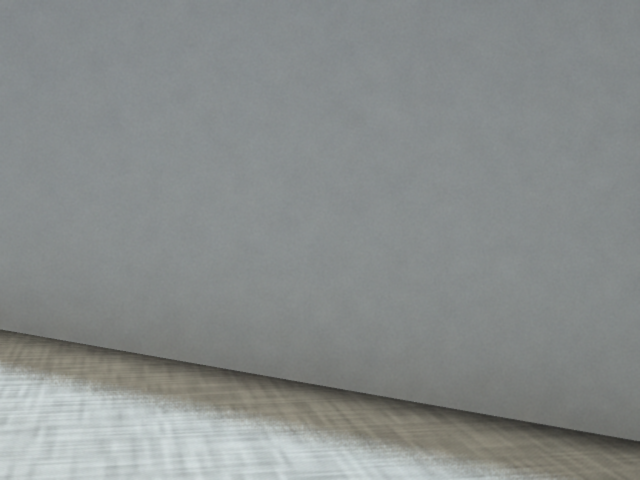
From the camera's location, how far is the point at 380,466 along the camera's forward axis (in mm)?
136

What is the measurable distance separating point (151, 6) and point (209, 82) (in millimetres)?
24

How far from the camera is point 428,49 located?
16.1cm

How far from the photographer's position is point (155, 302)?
203 millimetres

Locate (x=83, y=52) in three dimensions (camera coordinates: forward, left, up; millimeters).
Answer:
(211, 54, 43)

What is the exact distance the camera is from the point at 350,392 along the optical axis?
0.181m

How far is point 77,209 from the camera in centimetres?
21.5

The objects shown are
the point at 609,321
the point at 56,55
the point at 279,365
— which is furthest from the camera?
the point at 56,55

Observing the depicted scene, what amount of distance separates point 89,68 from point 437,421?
113 mm

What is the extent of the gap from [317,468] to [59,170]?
0.115 metres

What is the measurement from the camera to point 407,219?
0.165m

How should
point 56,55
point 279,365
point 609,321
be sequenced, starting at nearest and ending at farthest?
point 609,321
point 279,365
point 56,55

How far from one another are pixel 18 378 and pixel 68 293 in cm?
3.4

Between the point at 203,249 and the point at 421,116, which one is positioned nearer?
the point at 421,116

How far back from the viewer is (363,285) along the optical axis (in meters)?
0.171

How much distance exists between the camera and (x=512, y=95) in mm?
153

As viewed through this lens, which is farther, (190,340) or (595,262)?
(190,340)

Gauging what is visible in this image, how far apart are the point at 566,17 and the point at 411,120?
0.032m

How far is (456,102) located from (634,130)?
3.1 centimetres

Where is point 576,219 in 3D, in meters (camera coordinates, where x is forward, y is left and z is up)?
(0.148, -0.041, 0.003)

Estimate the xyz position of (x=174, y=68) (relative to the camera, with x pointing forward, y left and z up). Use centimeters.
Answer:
(19.6, 3.1, 3.6)

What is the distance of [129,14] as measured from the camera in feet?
0.664

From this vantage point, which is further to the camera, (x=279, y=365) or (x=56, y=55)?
(x=56, y=55)
